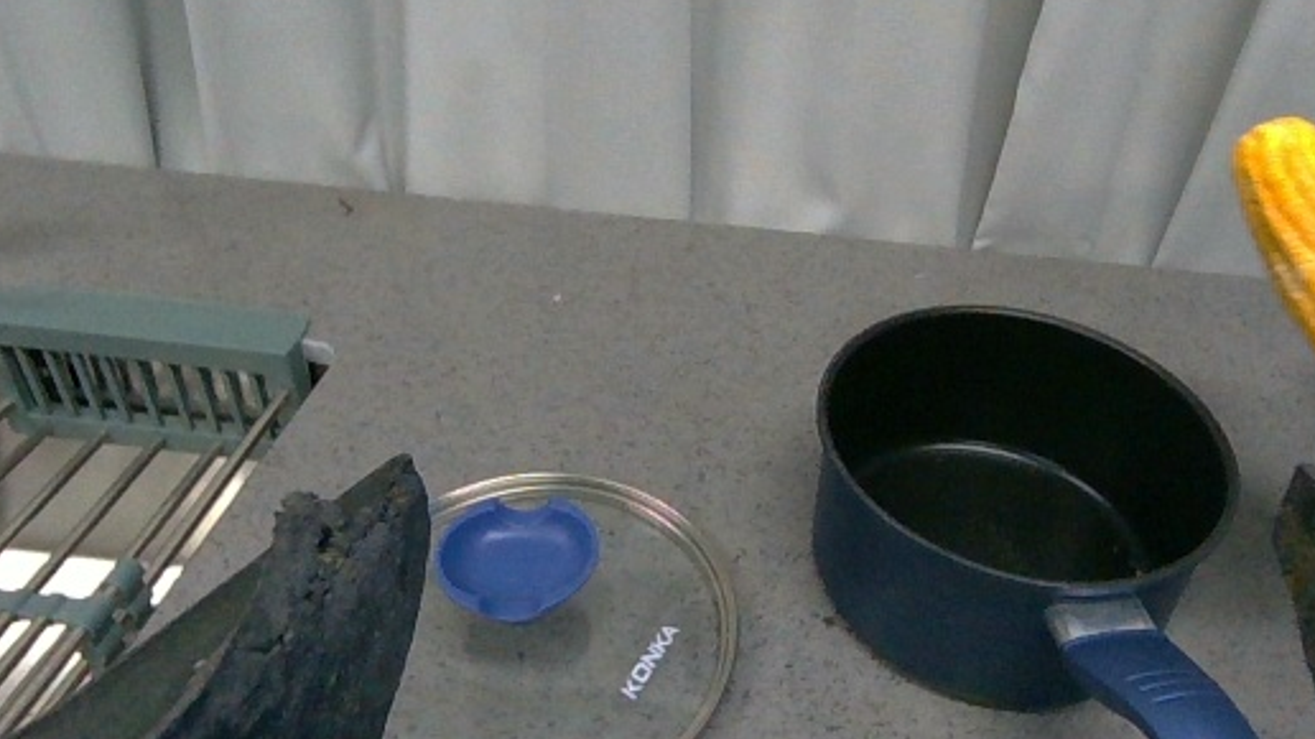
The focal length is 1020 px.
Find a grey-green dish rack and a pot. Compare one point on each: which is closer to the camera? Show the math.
Grey-green dish rack: pixel (103, 419), depth ≈ 61.7 cm
Pot: pixel (1025, 485), depth ≈ 50.5 cm
Compare the depths: 50.5 < 61.7
Answer: pot
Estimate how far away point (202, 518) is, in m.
0.53
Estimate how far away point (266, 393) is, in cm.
59.1
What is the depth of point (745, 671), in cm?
41.2
